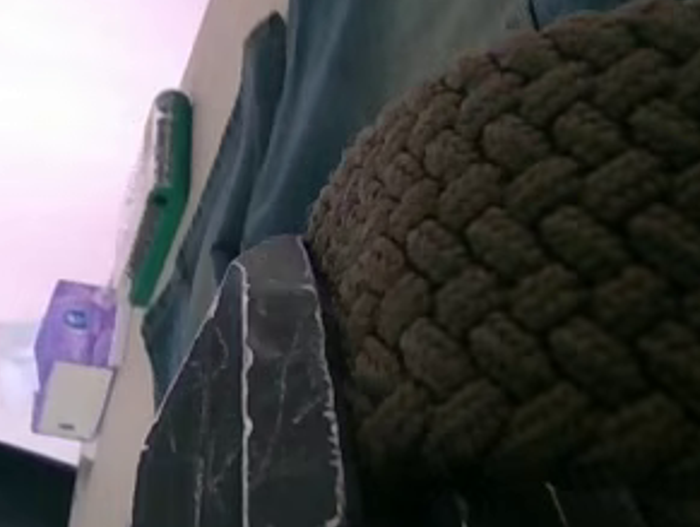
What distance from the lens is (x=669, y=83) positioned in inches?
2.53

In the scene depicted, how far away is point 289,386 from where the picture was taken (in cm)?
6.7

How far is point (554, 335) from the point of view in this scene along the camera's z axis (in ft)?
0.205

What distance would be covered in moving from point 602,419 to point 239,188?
1.272 feet

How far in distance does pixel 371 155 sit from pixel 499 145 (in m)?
0.015

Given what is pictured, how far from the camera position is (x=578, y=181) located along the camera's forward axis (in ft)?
0.211

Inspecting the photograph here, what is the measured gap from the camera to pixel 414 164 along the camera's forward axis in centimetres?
7.2

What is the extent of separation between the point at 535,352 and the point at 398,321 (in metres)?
0.010

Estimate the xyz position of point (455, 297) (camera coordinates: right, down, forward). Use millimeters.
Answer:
(7, 2, 66)

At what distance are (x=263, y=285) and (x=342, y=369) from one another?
0.43 inches

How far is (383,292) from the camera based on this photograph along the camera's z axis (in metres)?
0.070

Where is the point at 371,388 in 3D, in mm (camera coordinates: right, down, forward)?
(1, 9, 68)

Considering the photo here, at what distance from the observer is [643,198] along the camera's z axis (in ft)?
0.206

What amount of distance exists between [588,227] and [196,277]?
0.520 meters

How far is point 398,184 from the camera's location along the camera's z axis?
0.073m

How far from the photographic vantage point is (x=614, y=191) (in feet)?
0.208

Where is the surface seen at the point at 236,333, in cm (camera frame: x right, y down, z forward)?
(-0.9, 0.5, 7.3)
